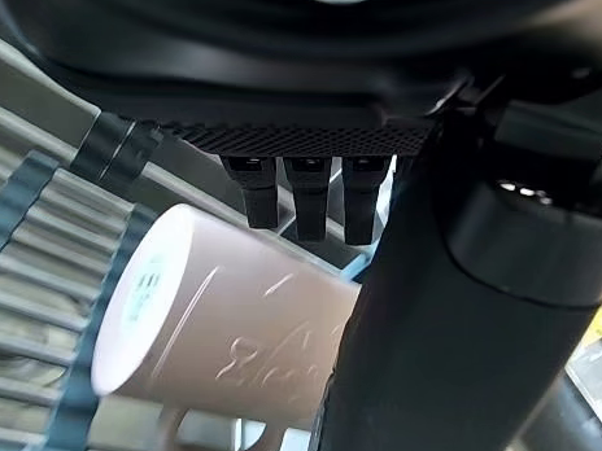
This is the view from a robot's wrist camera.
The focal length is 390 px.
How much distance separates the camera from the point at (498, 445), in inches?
approx. 3 in
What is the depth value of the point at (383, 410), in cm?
approx. 7 cm
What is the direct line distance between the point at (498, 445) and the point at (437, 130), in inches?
approx. 2 in
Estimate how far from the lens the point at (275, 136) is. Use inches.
approx. 3 in
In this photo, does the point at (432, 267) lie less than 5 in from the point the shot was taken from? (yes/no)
yes
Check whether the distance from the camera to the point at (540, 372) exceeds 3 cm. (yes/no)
yes
